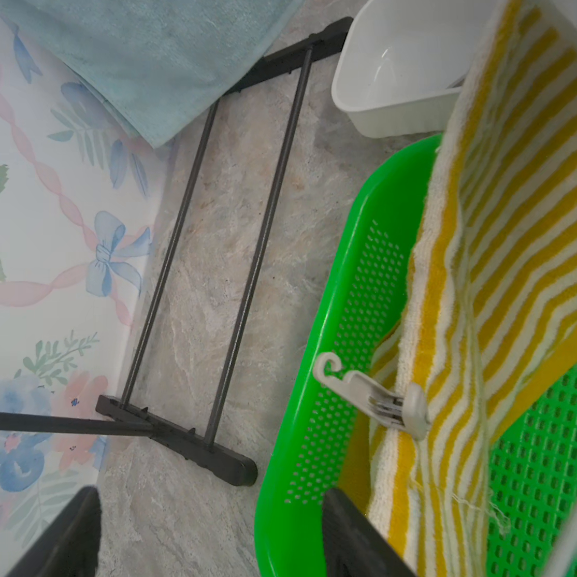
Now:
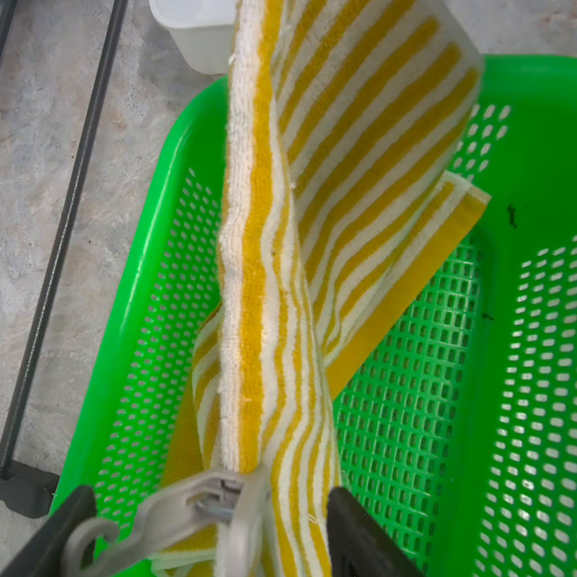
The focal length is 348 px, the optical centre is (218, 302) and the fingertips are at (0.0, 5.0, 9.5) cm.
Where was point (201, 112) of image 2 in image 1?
[388, 174]
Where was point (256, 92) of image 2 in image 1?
[452, 166]
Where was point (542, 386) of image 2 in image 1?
out of view
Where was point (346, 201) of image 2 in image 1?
[547, 250]
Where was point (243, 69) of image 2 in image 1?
[445, 153]
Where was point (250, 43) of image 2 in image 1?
[453, 139]
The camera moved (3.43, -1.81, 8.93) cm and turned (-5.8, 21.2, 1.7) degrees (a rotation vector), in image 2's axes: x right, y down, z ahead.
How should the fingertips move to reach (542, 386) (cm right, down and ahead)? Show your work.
Match in image 1: out of view, so can't triangulate
Depth ≈ 19.0 cm
Right of the camera ≈ 17.7 cm
Down from the camera ≈ 4.3 cm
From the fingertips = (right, down, depth) - fingertips = (17.7, 4.3, 19.0) - (0.0, 5.0, 9.5) = (17.7, -0.7, 9.5) cm
Is that point where the fingertips would close? no
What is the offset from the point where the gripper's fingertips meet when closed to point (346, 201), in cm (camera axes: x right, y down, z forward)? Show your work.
Match in image 1: (547, 250)
Lens distortion: small, but non-square pixels can throw off triangulation
Depth ≈ 18.1 cm
Right of the camera ≈ 6.7 cm
Down from the camera ≈ -4.9 cm
From the fingertips = (right, down, depth) - fingertips = (6.7, -4.9, 18.1) - (0.0, 5.0, 9.5) = (6.7, -9.9, 8.6) cm
Is that point where the fingertips would close? no
